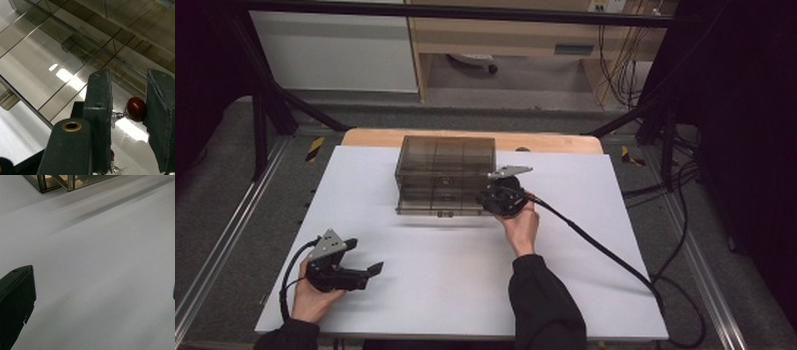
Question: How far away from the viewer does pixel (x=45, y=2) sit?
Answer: Its depth is about 19.2 centimetres.

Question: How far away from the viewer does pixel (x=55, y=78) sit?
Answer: Its depth is about 21.1 centimetres.

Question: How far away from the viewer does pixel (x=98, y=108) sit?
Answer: Its depth is about 7.5 centimetres.

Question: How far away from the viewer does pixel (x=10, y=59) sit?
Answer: Its depth is about 23.4 centimetres.

